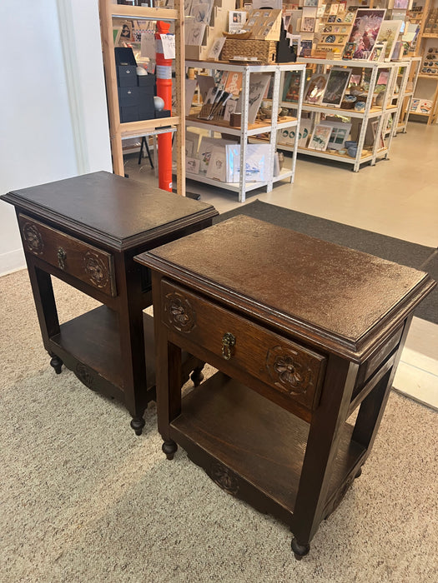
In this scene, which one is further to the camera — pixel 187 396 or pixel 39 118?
pixel 39 118

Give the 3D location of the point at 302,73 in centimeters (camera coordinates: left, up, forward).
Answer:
(-74, 193, 392)

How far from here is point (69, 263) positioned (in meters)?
1.38

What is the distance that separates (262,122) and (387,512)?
11.0 feet

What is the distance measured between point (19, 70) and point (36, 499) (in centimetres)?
203

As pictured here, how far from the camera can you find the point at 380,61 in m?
4.53

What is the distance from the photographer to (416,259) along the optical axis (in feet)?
9.53

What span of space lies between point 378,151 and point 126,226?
4.57 metres

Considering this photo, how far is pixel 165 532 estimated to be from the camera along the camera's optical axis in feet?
4.01

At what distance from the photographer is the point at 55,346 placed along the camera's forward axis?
168cm

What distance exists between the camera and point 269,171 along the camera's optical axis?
3986 mm

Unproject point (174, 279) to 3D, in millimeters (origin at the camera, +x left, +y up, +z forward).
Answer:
(106, 29, 1067)

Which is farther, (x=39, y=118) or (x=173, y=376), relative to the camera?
(x=39, y=118)

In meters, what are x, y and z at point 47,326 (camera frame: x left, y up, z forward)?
(0.65, -0.13, 1.69)

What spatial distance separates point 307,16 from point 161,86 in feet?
10.9

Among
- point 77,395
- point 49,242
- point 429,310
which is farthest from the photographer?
point 429,310

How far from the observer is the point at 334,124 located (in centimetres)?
498

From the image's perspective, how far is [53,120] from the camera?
8.08 feet

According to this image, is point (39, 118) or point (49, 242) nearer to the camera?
point (49, 242)

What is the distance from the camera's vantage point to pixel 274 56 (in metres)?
3.67

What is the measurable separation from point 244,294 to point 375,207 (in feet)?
10.6

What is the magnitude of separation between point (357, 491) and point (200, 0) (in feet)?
12.9

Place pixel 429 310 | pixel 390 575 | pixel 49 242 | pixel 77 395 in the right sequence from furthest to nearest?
1. pixel 429 310
2. pixel 77 395
3. pixel 49 242
4. pixel 390 575
